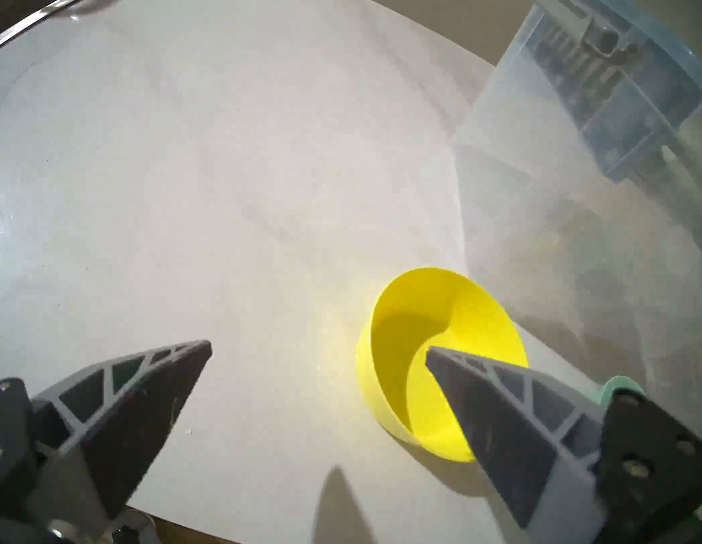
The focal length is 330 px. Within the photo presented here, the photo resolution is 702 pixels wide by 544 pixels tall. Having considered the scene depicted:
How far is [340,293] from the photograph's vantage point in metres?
0.244

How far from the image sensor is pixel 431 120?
429mm

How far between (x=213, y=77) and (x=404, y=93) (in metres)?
0.263

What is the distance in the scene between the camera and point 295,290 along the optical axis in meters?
0.230

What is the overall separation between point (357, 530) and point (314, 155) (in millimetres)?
293

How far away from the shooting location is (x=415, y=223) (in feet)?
1.030

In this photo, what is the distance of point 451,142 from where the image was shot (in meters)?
0.419

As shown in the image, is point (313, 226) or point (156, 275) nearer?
point (156, 275)

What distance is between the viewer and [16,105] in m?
0.198

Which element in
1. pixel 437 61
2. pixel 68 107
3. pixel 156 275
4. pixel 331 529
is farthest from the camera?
pixel 437 61

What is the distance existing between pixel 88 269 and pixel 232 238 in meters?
0.095

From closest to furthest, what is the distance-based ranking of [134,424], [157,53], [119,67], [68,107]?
1. [134,424]
2. [68,107]
3. [119,67]
4. [157,53]

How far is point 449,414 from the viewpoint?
0.748ft

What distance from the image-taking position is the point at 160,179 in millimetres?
226

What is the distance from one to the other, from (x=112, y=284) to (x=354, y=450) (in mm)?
179

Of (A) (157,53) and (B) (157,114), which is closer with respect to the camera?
(B) (157,114)

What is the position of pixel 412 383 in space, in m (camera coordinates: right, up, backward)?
(0.043, -0.077, -0.228)

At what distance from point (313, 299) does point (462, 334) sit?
117 mm

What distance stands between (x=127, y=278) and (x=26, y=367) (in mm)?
76

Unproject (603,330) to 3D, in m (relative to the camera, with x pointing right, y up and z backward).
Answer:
(0.263, -0.062, -0.323)

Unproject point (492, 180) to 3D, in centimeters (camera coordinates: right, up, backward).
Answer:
(12.9, 8.2, -29.4)

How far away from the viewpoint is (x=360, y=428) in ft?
0.665

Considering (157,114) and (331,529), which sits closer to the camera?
(331,529)
